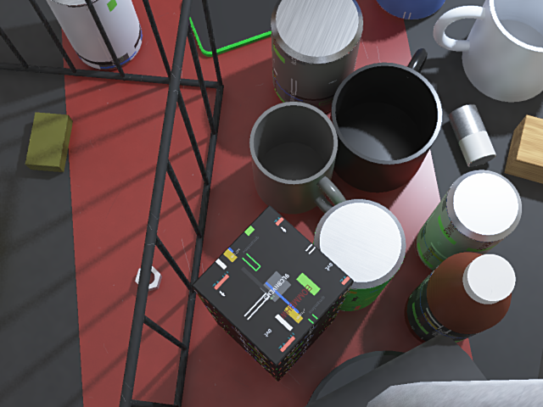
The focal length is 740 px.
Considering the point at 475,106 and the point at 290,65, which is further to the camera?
the point at 475,106

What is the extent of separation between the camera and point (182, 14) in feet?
1.56

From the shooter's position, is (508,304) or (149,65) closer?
(508,304)

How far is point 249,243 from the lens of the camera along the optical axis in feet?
1.50

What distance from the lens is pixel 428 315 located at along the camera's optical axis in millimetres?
546

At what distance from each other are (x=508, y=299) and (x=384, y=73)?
0.734 feet

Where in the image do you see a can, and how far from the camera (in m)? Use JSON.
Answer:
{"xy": [470, 218], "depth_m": 0.522}

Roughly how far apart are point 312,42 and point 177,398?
1.015 feet

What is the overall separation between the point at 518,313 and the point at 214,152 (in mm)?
301

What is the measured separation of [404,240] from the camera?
53.3 cm

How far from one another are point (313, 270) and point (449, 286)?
0.11 meters

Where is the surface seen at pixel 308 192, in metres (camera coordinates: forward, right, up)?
(0.606, 0.030, 0.009)

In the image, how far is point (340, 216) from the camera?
1.758ft

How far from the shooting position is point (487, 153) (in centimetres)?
65.0

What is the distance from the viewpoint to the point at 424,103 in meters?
0.64

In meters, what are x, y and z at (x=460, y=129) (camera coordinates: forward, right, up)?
(0.662, 0.168, 0.066)

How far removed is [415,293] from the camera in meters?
0.59

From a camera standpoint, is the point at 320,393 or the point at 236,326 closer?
the point at 236,326
